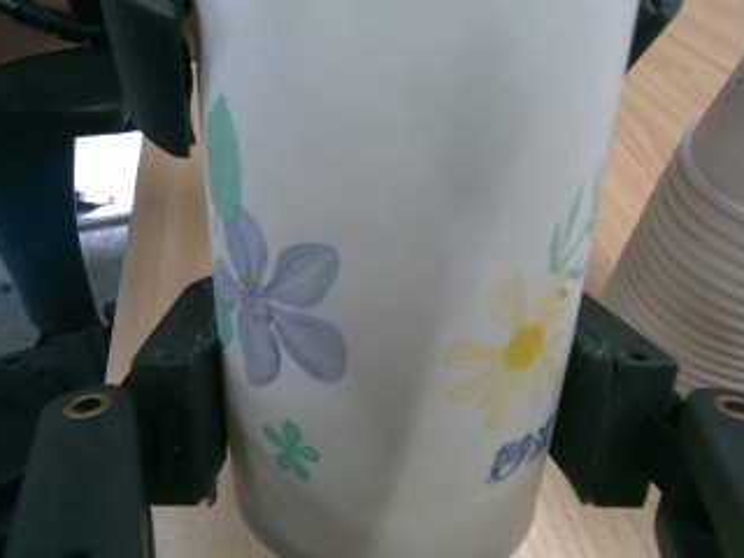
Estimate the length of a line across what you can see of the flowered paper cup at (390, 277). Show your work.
True size ≈ 4.8 cm
Opposite edges: (215, 277), (582, 277)
Size in the image = 582 - 215 = 367 px
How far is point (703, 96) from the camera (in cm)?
35.1
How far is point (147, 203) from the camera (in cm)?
31.7
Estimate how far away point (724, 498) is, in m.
0.05
